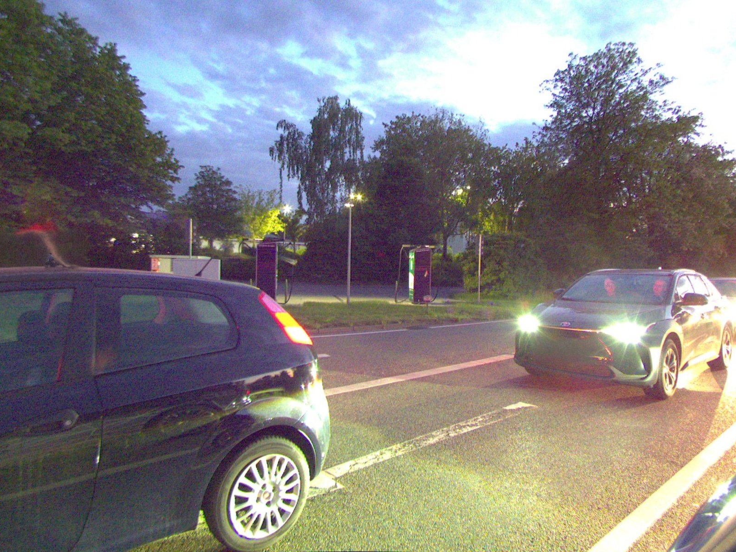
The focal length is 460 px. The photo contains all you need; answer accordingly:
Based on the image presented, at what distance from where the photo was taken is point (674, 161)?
119 ft

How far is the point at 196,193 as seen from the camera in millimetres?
44831

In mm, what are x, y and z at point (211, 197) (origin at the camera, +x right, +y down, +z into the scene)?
(-15443, -7460, 44706)

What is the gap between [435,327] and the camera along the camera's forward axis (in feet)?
40.7

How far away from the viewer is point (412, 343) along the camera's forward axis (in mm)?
9582

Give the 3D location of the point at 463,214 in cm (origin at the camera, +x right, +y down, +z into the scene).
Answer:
(869, -538, 4168)

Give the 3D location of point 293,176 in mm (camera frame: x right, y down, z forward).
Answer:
(-6025, -7771, 36846)

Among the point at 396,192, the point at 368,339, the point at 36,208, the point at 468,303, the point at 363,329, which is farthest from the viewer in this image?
the point at 396,192

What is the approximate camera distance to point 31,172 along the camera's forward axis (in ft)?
66.9

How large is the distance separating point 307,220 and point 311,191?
7.11ft

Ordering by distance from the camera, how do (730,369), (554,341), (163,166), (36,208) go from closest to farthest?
1. (554,341)
2. (730,369)
3. (36,208)
4. (163,166)

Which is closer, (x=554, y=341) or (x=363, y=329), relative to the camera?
(x=554, y=341)

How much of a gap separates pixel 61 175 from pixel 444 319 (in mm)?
18576

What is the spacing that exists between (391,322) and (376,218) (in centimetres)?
2413

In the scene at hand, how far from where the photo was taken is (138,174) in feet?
63.7

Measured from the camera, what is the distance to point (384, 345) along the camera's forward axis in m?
9.30

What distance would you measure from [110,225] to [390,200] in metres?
25.6

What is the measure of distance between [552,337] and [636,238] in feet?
104

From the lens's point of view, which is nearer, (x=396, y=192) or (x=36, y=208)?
(x=36, y=208)

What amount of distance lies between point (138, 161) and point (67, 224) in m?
5.22

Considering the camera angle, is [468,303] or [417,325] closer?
[417,325]

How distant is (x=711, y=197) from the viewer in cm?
3680

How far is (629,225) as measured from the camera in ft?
103
